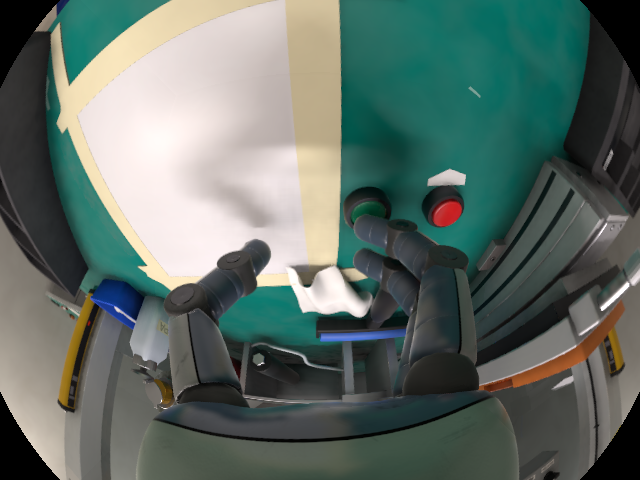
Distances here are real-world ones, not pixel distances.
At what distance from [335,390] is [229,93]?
0.632 metres

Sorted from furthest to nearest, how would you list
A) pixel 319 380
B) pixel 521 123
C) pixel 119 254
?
pixel 319 380 > pixel 119 254 > pixel 521 123

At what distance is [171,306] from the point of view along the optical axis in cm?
6.9

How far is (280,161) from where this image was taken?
0.356ft

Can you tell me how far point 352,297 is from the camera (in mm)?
188

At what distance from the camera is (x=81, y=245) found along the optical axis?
0.530ft

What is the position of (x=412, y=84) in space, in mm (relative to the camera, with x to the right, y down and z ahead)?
(44, -74, 76)

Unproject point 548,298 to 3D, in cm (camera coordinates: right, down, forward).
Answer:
(16.8, 4.3, 8.7)

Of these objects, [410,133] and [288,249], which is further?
[288,249]

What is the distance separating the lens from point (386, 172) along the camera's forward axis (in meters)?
0.115

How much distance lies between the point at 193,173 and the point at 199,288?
0.073m

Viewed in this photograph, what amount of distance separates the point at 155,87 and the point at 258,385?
0.496 metres

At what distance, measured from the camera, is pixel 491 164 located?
0.103 metres

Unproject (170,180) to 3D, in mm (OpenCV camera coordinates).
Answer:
(-98, -39, 112)

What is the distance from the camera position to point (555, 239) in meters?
0.089

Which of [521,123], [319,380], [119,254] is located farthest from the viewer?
[319,380]

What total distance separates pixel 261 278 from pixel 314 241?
7.2 cm

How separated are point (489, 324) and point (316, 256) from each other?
8.05 inches

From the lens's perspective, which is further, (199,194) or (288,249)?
(288,249)

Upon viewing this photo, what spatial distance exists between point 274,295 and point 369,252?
13.4 centimetres

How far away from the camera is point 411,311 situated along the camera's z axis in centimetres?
9.0

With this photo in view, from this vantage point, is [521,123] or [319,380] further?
[319,380]

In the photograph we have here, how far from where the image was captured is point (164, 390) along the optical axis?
0.265 metres
